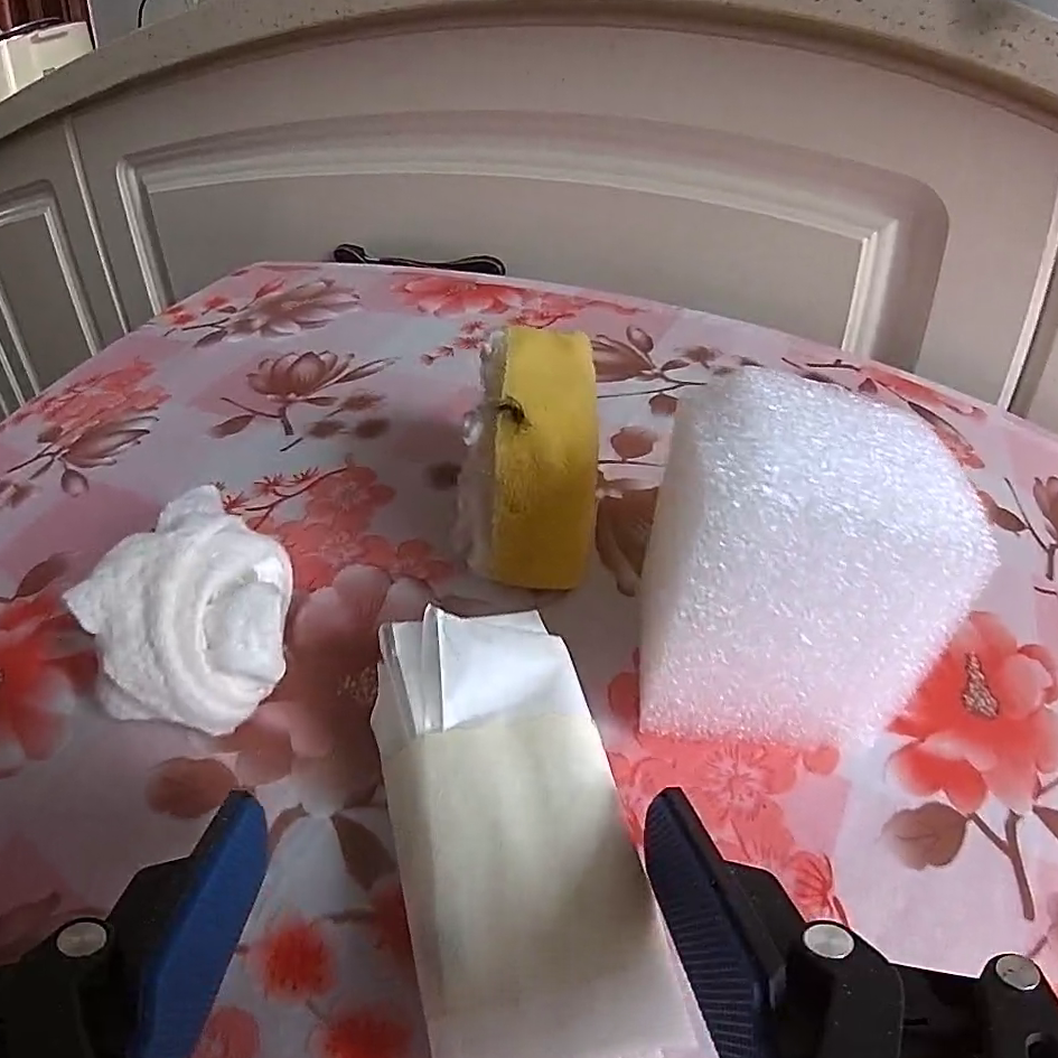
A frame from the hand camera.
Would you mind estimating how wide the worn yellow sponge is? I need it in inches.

1.2 inches.

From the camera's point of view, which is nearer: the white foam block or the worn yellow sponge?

The white foam block.

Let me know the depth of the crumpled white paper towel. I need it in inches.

5.5 inches.

